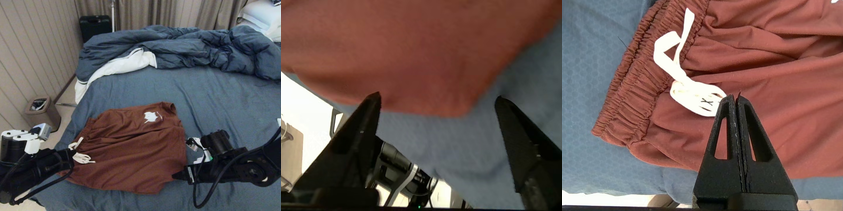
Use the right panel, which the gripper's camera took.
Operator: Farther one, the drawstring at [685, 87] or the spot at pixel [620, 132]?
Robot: spot at pixel [620, 132]
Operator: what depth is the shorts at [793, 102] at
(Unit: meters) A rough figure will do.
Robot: 0.22
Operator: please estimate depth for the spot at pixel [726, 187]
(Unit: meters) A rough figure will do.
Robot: 0.07
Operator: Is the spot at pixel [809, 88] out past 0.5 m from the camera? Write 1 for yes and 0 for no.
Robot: 0
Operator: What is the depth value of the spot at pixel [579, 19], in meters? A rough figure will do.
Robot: 0.21
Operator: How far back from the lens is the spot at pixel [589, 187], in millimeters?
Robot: 248
